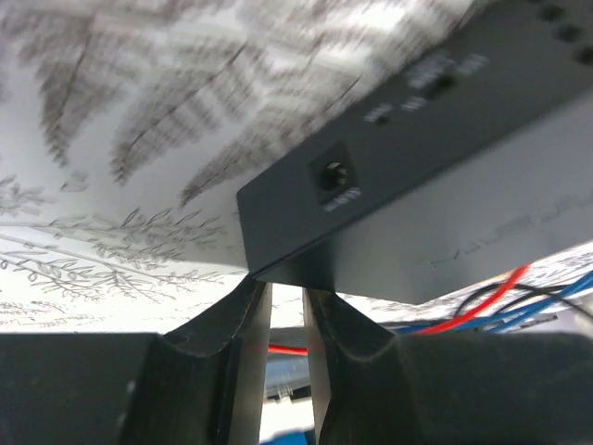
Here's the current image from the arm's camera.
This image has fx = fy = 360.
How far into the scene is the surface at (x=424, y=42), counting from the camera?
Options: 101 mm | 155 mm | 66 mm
66 mm
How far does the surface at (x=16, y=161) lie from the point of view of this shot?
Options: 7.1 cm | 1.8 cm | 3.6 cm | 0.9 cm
7.1 cm
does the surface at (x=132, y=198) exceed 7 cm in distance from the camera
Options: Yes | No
Yes
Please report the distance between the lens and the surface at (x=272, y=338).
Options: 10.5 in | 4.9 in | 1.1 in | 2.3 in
10.5 in
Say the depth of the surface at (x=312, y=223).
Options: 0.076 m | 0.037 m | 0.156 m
0.076 m
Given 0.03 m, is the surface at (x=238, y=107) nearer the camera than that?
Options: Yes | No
No
